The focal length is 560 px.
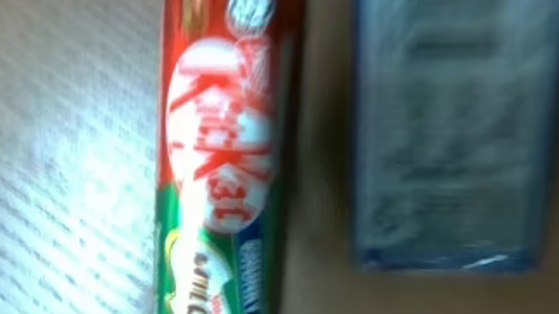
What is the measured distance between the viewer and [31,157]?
0.144 m

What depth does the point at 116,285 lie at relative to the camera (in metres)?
0.151

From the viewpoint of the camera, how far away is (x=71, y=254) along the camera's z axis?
15.0 cm

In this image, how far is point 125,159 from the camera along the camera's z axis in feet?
0.466

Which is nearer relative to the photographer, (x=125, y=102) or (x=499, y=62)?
(x=499, y=62)

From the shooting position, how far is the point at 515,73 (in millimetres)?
108

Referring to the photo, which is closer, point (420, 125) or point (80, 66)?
point (420, 125)

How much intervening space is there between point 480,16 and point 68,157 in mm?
102

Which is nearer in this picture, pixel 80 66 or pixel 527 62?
pixel 527 62

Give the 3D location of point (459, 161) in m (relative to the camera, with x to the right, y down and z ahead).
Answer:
(0.036, 0.001, 0.113)

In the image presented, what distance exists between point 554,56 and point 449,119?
0.022 metres

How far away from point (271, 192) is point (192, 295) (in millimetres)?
31

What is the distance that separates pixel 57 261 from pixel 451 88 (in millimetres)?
111

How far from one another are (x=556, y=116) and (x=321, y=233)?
6.1 cm

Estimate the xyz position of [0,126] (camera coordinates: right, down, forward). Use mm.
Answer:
(-72, -8, 142)

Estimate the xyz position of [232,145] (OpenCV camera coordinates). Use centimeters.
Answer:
(-1.0, -0.2, 12.0)

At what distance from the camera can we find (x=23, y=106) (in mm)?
141

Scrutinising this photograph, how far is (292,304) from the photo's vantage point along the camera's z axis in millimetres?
148

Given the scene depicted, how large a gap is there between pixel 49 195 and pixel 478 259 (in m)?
0.107

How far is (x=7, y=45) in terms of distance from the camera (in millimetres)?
138

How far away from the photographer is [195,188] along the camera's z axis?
0.123 metres
